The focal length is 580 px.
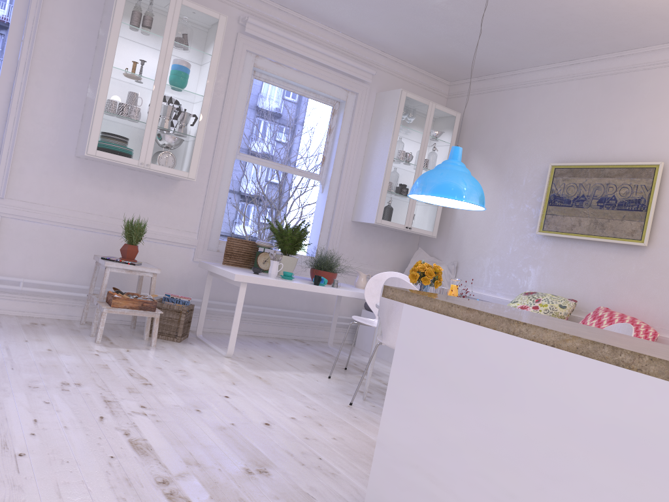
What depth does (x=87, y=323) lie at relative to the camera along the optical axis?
4451 millimetres

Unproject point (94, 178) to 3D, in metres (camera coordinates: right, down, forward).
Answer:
(-1.86, -0.56, 4.48)

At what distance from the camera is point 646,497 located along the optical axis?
1308 millimetres

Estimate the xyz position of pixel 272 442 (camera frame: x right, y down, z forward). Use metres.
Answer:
(-0.29, 0.89, 2.69)

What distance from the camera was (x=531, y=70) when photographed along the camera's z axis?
539 cm

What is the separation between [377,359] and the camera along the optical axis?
5.38 m

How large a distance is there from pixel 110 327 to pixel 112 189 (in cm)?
107

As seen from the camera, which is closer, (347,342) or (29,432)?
(29,432)

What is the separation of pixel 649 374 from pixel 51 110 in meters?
4.27

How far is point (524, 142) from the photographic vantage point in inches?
213

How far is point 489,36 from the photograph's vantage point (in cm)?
488

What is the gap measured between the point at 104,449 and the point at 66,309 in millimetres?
2525

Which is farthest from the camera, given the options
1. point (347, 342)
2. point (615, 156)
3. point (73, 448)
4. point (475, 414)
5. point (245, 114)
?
point (347, 342)

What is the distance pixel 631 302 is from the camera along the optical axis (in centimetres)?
434

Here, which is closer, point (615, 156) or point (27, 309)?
point (27, 309)

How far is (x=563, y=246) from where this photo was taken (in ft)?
16.0

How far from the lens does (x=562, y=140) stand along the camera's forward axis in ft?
16.6

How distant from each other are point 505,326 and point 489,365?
5.0 inches

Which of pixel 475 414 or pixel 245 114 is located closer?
pixel 475 414

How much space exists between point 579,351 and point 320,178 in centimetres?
443

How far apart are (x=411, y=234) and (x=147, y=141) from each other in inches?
118

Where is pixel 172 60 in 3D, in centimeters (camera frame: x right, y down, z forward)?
(-120, -142, 431)

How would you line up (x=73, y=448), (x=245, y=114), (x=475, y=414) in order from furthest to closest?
1. (x=245, y=114)
2. (x=73, y=448)
3. (x=475, y=414)
